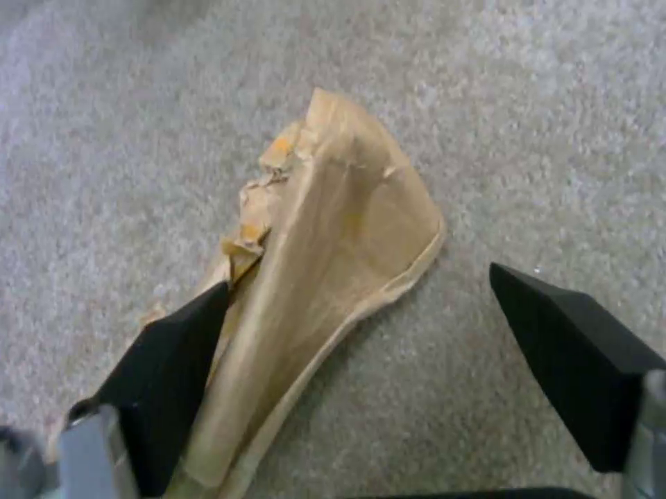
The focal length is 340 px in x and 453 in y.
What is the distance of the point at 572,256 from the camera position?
0.141m

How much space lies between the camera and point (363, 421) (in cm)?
13.3

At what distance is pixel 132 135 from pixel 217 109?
56 mm

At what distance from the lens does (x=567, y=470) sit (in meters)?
0.116

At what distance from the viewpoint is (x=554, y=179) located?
154 millimetres

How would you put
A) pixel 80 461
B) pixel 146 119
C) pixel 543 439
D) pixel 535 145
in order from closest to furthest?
pixel 80 461, pixel 543 439, pixel 535 145, pixel 146 119

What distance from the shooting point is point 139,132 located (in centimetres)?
21.2

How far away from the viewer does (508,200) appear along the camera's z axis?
6.06 inches

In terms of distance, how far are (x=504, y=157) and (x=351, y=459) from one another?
123 mm

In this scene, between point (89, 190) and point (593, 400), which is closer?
point (593, 400)

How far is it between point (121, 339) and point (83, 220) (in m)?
0.069

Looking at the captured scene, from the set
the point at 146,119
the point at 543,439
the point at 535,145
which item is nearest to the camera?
the point at 543,439

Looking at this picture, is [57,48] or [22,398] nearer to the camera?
[22,398]

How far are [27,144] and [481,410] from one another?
297 mm

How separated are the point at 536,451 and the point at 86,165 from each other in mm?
260

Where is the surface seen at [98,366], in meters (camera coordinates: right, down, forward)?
(-0.112, 0.044, 0.163)

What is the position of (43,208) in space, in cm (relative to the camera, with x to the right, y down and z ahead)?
(-17.5, -1.6, 20.5)

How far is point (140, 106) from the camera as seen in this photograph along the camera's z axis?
0.220 meters

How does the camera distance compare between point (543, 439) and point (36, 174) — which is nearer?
point (543, 439)

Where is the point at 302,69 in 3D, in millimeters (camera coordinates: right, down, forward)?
(-18, -79, 206)

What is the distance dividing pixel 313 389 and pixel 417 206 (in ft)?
0.233

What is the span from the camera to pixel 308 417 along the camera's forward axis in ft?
0.455

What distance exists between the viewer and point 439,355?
0.136 meters
